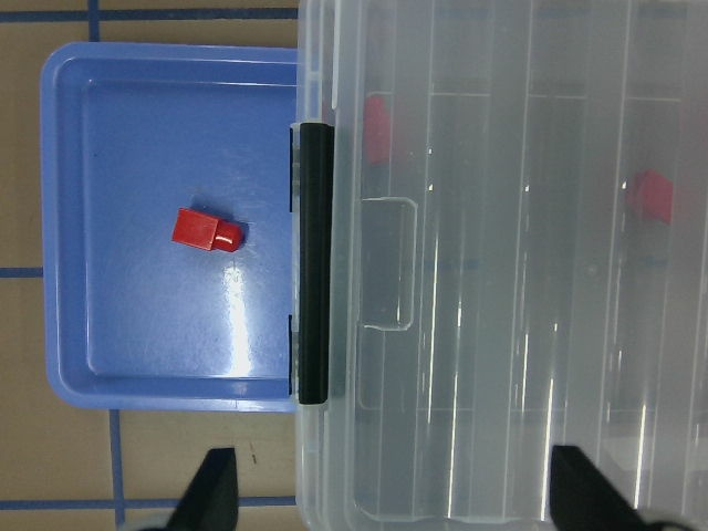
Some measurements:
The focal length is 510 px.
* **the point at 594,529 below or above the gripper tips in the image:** below
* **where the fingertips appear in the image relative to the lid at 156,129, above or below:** below
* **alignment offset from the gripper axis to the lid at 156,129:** 20.3 centimeters left / 15.3 centimeters up
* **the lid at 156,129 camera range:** 48.6 centimeters
